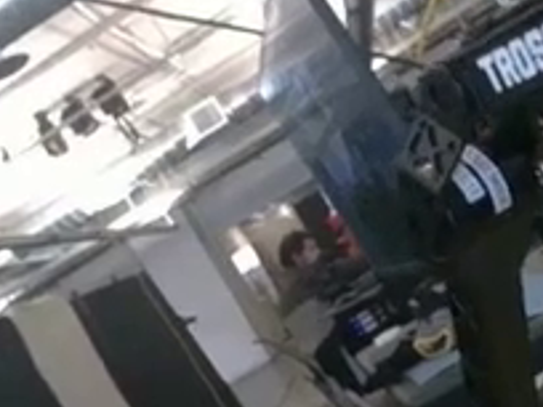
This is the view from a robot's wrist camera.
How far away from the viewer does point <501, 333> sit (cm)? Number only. 56.9
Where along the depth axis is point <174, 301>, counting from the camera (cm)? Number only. 469.8
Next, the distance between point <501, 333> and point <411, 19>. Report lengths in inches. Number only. 171.2
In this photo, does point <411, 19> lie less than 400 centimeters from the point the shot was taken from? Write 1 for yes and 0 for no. 0
